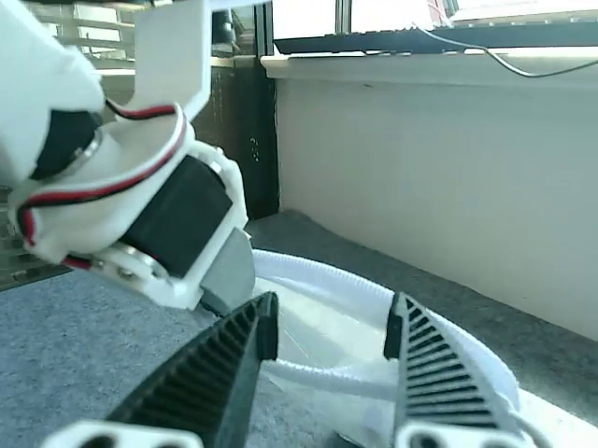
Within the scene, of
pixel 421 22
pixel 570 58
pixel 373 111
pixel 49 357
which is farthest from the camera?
pixel 421 22

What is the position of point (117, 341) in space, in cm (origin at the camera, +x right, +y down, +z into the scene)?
(-19.6, 11.9, 43.1)

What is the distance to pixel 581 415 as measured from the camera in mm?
330

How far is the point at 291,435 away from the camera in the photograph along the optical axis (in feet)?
1.047

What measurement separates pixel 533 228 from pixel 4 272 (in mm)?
645

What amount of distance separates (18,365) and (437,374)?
44.2 cm

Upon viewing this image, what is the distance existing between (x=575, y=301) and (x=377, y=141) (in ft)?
0.967

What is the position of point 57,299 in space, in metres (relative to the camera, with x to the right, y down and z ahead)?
(-0.304, 0.090, 0.510)

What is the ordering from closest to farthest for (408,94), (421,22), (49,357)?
(49,357), (408,94), (421,22)

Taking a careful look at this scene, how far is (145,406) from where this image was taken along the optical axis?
0.265ft

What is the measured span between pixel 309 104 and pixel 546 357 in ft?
1.509

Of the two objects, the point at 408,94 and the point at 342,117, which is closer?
the point at 408,94

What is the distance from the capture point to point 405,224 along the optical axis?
1.868 feet

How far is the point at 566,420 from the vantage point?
32.7cm

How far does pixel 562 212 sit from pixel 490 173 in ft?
0.268

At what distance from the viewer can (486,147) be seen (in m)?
0.453

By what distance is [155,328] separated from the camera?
45.2cm

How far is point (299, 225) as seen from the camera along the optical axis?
727 mm

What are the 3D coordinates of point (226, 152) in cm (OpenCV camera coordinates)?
(-13.9, -12.1, 70.8)

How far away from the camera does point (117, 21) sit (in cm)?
57.0

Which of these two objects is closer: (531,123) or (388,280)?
(531,123)

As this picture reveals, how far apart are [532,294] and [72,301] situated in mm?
526

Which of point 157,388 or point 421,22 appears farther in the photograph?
point 421,22
